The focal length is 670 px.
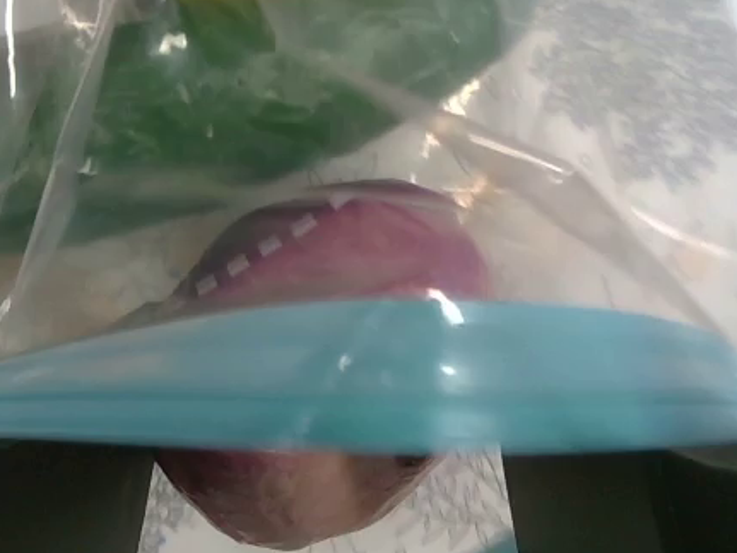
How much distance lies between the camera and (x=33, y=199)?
172 mm

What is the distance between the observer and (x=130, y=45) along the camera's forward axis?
0.533 feet

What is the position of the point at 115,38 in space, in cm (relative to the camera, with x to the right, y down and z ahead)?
(-6.4, -6.0, 16.3)

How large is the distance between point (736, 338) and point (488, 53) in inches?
4.19

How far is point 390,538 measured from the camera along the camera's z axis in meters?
0.197

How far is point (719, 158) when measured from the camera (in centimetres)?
18.7

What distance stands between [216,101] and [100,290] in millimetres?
61

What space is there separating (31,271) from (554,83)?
0.496ft

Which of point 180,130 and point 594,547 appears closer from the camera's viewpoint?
point 594,547

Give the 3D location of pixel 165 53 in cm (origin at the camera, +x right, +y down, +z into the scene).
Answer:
(-5.1, -5.6, 16.3)

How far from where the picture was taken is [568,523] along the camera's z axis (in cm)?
4.0

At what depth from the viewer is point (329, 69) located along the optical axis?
0.557ft

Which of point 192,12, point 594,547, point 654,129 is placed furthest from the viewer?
point 654,129

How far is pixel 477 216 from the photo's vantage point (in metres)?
0.185

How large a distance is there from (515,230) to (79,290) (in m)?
0.121

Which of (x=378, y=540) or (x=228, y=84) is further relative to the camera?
(x=378, y=540)

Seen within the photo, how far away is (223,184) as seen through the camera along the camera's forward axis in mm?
178

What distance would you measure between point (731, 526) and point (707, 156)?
0.574 ft

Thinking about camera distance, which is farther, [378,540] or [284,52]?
[378,540]

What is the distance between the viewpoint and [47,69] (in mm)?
165

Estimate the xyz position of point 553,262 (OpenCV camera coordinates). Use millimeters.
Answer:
(51, -4, 188)

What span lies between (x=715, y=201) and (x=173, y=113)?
149 mm

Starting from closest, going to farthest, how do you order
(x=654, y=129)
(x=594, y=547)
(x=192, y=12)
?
(x=594, y=547), (x=192, y=12), (x=654, y=129)
